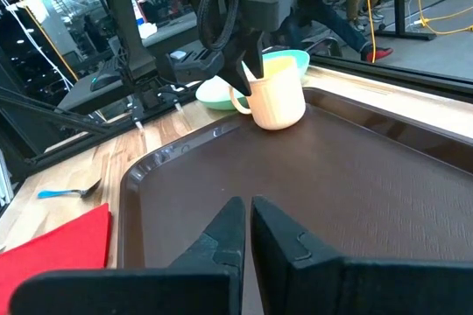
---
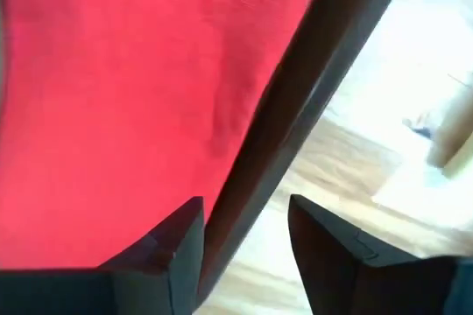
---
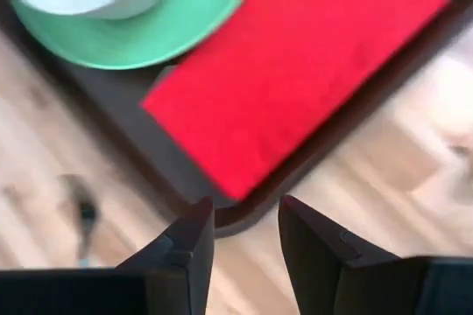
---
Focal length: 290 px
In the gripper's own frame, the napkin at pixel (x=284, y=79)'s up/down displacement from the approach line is 0.03 m up.
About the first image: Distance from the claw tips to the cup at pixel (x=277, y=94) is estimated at 0.33 m.
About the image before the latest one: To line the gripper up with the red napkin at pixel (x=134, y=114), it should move 0.05 m left and 0.03 m up.
